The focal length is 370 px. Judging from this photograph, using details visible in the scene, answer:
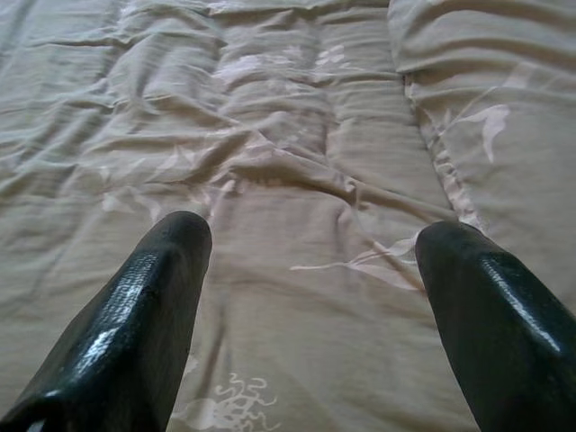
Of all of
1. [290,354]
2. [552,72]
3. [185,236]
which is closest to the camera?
[185,236]

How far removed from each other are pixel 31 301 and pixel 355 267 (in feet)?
0.981

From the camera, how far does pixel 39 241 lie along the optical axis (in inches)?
14.06

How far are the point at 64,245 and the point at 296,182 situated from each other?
245 millimetres

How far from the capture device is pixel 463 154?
1.167ft

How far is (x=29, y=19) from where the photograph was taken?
0.555m

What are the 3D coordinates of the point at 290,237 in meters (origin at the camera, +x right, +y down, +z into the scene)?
(0.003, 0.023, 0.365)

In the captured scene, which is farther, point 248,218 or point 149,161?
point 149,161

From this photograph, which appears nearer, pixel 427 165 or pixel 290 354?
pixel 290 354

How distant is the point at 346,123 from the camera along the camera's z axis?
46.4 cm

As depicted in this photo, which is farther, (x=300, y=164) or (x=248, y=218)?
(x=300, y=164)

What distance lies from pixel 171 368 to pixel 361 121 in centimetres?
43.7

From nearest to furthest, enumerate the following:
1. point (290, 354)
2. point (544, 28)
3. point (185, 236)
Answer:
1. point (185, 236)
2. point (290, 354)
3. point (544, 28)

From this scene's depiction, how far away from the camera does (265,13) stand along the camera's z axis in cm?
57.8

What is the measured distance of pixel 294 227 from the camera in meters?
0.372

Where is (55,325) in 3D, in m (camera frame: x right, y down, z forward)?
(-0.203, 0.097, 0.314)

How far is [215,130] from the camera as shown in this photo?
44.1 centimetres

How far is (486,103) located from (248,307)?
29.7cm

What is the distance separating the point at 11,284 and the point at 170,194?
16.6 centimetres

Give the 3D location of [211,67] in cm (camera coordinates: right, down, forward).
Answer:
(-10.8, -21.0, 51.3)

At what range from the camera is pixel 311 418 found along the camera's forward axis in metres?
0.278

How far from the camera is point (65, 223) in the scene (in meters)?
0.368

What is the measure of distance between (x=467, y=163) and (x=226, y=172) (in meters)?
0.251
